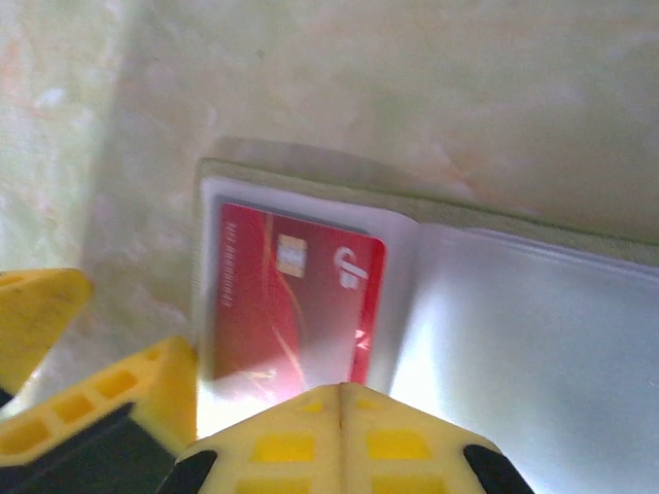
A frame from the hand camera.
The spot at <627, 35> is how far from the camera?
It's roughly 79 mm from the lens.
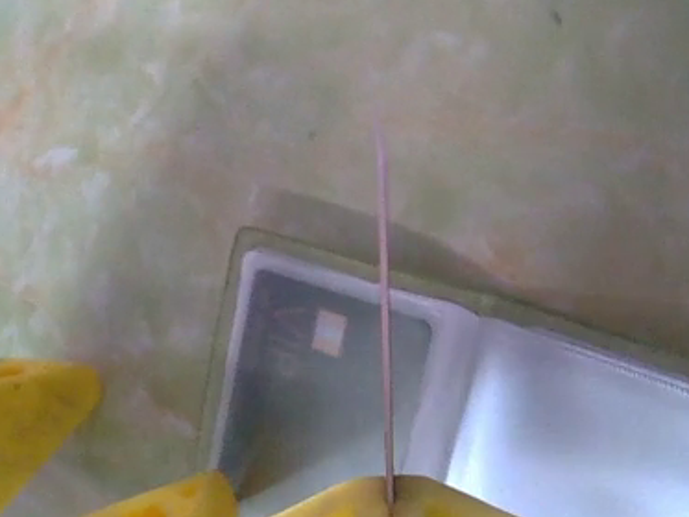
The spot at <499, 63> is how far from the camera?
It's roughly 181 mm from the lens.
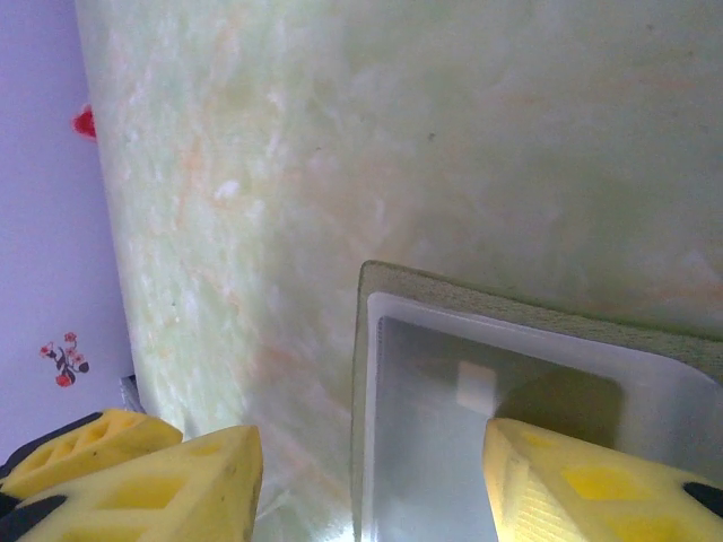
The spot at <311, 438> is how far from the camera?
It's roughly 197 mm from the lens.
